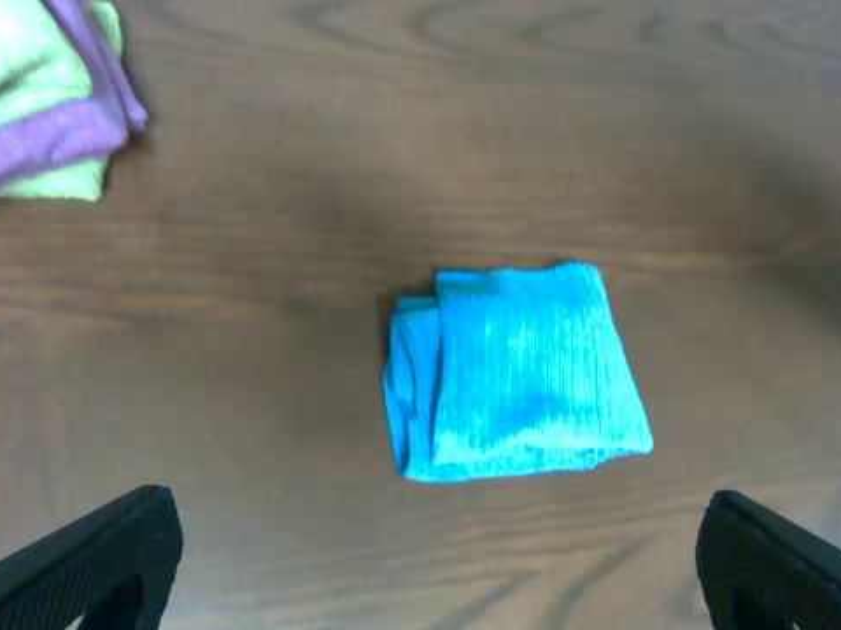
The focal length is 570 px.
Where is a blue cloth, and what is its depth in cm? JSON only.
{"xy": [508, 387], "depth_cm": 34.0}
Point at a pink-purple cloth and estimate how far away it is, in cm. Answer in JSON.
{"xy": [76, 132], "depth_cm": 30.0}
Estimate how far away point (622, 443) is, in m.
0.34
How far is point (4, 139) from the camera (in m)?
0.28
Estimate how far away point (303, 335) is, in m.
0.35
